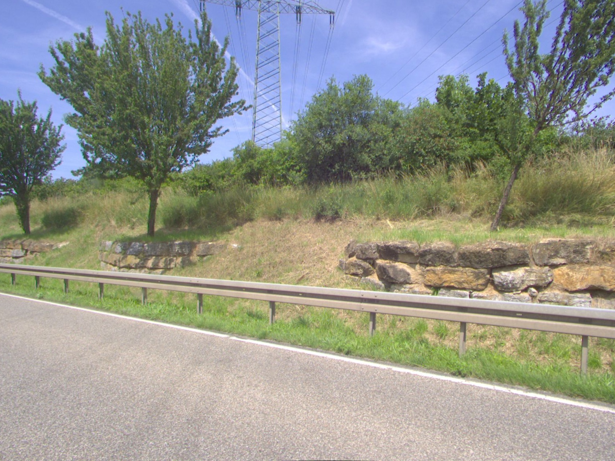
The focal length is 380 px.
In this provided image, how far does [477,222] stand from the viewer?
9.29 m

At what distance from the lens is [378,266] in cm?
795

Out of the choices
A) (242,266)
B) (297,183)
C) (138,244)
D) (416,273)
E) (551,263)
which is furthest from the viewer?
(297,183)

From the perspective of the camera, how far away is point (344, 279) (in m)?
8.79

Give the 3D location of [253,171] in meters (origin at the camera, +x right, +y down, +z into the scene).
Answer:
(-2.44, -2.62, 17.65)

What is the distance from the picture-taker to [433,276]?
7.06 m

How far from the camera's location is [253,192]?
52.7ft

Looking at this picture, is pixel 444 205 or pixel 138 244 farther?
pixel 138 244

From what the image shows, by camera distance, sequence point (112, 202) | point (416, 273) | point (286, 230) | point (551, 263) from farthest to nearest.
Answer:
point (112, 202) → point (286, 230) → point (416, 273) → point (551, 263)

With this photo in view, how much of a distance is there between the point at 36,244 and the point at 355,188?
654 inches

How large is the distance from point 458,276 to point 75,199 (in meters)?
23.7

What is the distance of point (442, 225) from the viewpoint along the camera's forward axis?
9.49 metres

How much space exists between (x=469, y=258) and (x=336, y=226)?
5248mm

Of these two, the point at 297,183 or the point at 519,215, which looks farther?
the point at 297,183

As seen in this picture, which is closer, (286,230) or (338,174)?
(286,230)

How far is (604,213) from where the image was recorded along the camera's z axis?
7.79 metres

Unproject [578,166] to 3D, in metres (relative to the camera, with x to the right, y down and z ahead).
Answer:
(6.98, -1.59, 9.37)

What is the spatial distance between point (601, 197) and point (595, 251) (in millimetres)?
2973

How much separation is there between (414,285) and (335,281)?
2.08 metres

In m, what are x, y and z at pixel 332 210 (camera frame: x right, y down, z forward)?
(0.79, -0.61, 11.74)

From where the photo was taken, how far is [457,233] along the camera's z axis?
863cm

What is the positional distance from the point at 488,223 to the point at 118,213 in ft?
57.1

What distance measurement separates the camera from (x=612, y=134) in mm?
9926
